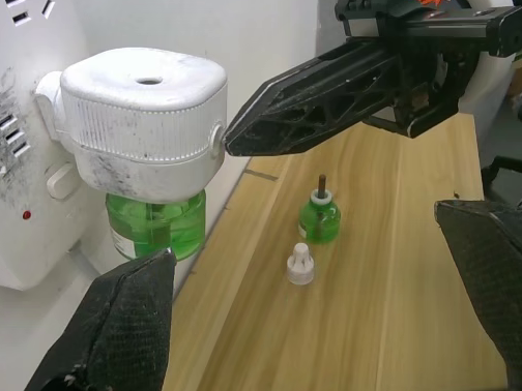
Compute the depth of the small white cap in camera coordinates.
a. 39 cm b. 19 cm c. 77 cm
a.
So how long's the small white cap?
a. 2 cm b. 4 cm
b.
